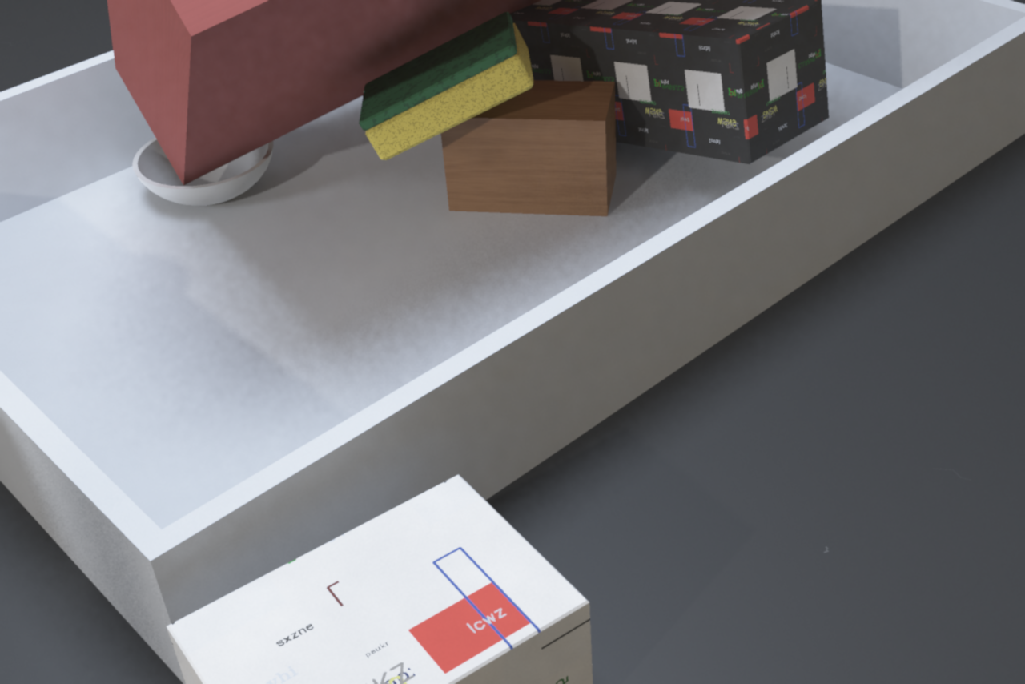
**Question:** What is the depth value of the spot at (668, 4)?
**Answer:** 75.9 cm

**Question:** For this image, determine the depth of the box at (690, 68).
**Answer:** 70.3 cm

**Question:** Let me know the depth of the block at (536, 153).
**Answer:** 72.5 cm

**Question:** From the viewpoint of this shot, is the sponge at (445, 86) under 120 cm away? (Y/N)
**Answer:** Y

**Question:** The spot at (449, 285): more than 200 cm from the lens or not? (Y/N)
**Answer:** N

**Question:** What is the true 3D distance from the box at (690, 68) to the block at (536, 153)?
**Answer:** 9.6 cm

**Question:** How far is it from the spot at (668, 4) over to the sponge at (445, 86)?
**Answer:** 16.0 cm

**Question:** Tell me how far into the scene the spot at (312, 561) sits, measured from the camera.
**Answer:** 46.0 cm

